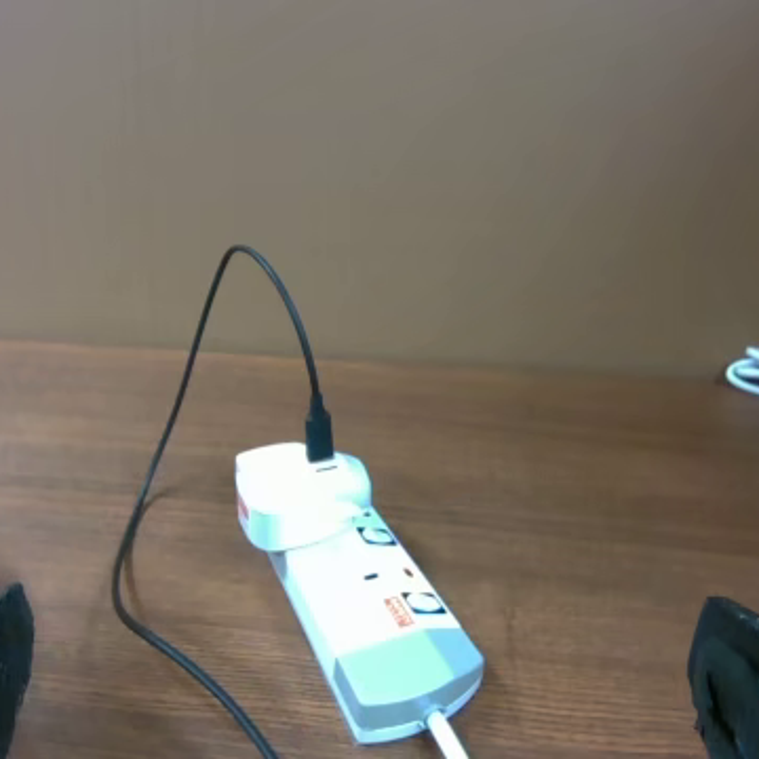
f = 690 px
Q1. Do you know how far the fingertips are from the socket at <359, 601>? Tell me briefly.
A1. Something like 24.0 centimeters.

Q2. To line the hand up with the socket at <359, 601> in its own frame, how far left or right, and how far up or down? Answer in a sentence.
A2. Go 0.2 centimeters left and 16.0 centimeters down.

